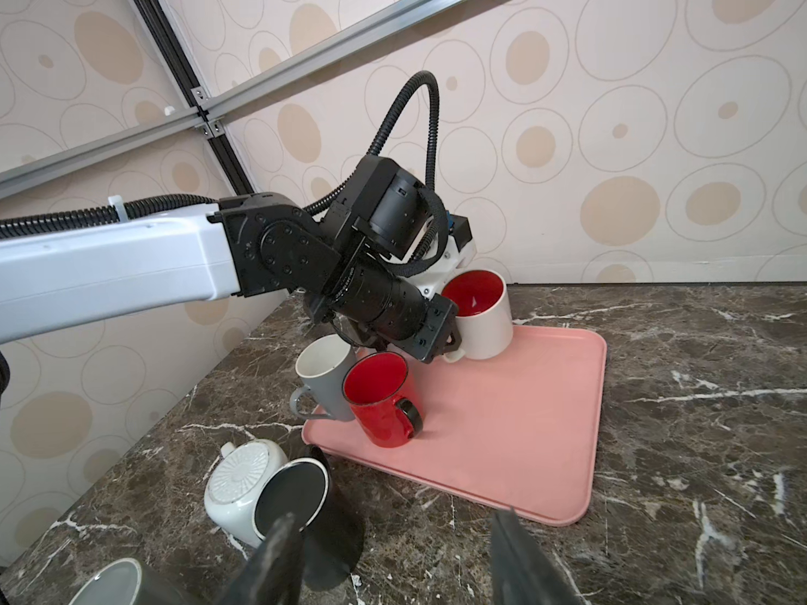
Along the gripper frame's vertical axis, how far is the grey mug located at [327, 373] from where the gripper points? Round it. 7 in down.
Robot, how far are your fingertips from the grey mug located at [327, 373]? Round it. About 15 in.
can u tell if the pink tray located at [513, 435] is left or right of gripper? right
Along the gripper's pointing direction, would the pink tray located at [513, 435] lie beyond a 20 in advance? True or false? false
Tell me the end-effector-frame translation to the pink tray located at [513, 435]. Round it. 5 in right; 8 in down; 11 in forward.
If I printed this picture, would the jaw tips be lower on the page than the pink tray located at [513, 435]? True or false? True.
